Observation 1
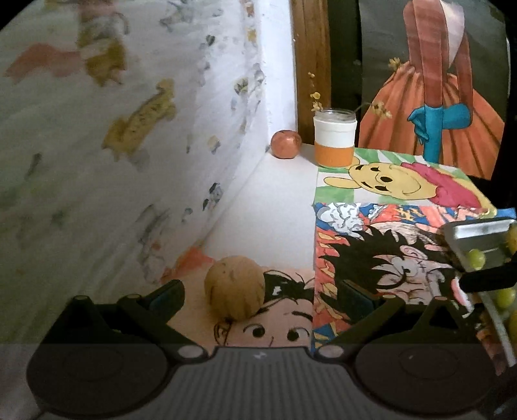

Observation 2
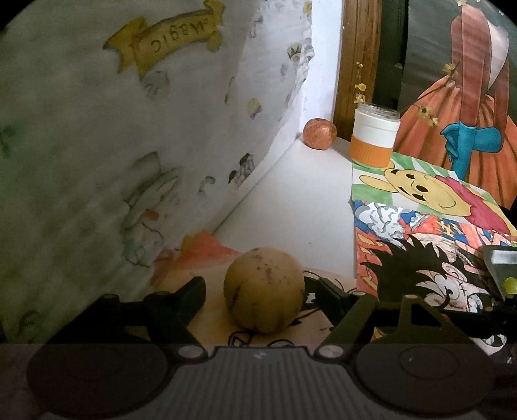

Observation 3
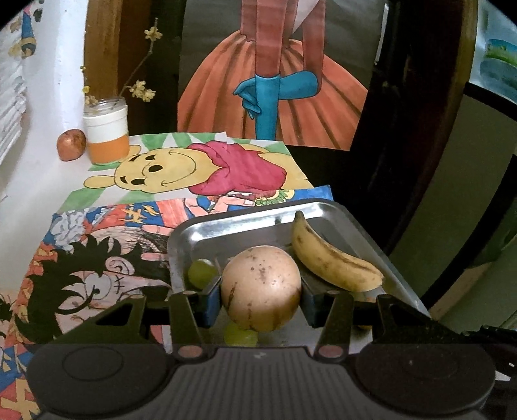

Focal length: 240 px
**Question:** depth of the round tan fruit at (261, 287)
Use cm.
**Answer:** 12.0

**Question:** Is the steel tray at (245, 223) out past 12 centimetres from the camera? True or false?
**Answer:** True.

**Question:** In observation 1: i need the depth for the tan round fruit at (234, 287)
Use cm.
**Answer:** 17.6

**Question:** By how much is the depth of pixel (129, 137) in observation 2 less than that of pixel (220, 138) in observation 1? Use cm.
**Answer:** 17.7

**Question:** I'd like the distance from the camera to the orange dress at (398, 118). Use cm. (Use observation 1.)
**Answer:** 61.8

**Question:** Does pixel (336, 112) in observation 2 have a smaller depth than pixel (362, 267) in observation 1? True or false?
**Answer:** False.

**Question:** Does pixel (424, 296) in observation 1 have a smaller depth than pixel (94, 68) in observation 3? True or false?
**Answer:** True.

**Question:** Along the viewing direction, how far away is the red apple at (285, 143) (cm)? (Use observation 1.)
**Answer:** 46.4

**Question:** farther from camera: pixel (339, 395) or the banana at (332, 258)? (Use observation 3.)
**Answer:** banana at (332, 258)

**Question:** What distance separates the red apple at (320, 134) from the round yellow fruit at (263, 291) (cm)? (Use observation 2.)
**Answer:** 36.7

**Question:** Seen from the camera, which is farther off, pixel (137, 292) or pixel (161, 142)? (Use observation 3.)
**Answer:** pixel (161, 142)

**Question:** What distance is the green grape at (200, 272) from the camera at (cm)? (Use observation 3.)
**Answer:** 19.3

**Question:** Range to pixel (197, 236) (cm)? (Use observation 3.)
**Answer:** 24.3

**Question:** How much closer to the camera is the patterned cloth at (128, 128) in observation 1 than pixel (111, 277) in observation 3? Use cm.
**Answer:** 7.9

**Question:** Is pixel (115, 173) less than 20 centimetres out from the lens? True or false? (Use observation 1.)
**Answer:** True.

